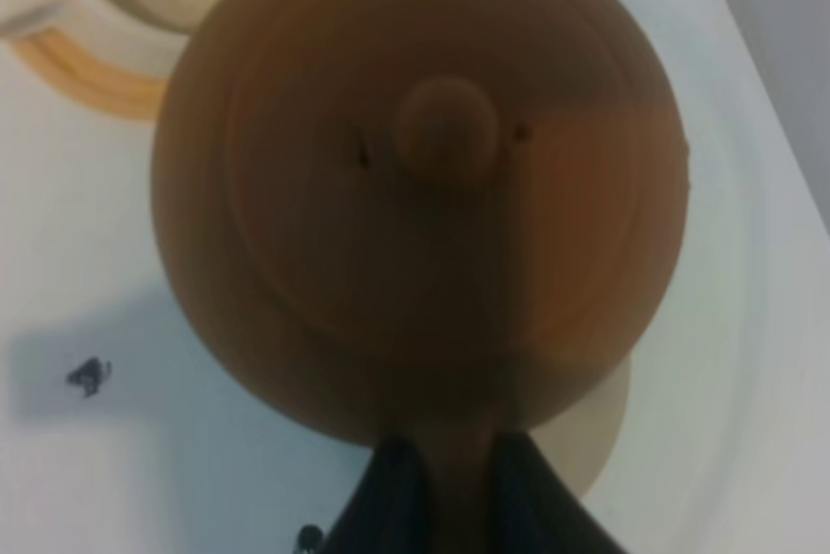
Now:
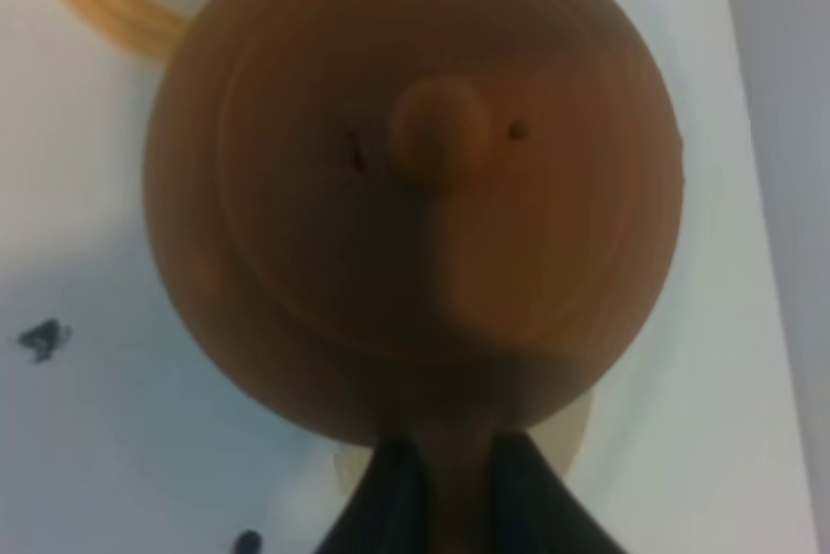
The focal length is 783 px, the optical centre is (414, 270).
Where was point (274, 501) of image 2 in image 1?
[327, 497]
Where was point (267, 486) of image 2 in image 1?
[318, 484]
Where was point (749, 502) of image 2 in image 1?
out of view
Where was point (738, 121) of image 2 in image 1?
[755, 63]
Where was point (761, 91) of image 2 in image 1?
[775, 29]
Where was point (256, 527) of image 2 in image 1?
[316, 522]
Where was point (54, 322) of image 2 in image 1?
[95, 360]
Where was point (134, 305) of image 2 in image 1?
[165, 335]
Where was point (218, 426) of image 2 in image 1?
[261, 434]
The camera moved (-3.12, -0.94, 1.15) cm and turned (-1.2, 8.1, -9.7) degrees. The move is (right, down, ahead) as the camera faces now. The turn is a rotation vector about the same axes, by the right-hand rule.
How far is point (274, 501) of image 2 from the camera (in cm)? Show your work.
Match in image 1: (327, 497)
Lens distortion: small
Corrected for the turn = (327, 497) rotated by (1.2, -8.1, 9.7) degrees = (177, 458)
Parallax in x = 177 - 274 = -97 px
Pixels from centre = 177 - 414 = -237 px
Depth = (focal length × move right - pixels from centre × move ahead) / parallax = (783 × (-3.12) - (-237) × 1.15) / (-97) = (-2442.96 - (-272.55)) / (-97) = -2170.41 / (-97) = 22.4 cm
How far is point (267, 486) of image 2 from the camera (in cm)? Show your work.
Match in image 1: (318, 484)
Lens distortion: small
Corrected for the turn = (318, 484) rotated by (1.2, -8.1, 9.7) degrees = (170, 444)
Parallax in x = 170 - 267 = -97 px
Pixels from centre = 170 - 414 = -244 px
Depth = (focal length × move right - pixels from centre × move ahead) / parallax = (783 × (-3.12) - (-244) × 1.15) / (-97) = (-2442.96 - (-280.6)) / (-97) = -2162.36 / (-97) = 22.3 cm
